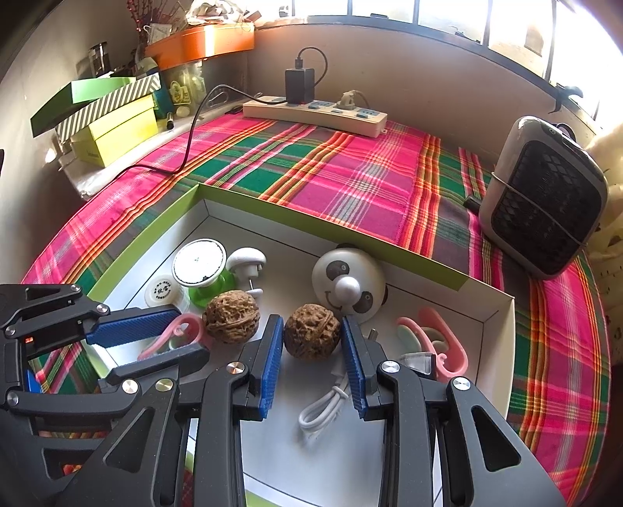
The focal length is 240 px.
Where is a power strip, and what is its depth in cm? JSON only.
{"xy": [360, 120], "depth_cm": 30.3}
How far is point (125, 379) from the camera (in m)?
0.067
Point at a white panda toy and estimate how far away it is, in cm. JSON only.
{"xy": [347, 279], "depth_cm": 12.7}
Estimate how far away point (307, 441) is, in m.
0.096
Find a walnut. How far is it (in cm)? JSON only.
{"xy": [312, 330], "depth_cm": 10.8}
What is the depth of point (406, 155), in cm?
28.7
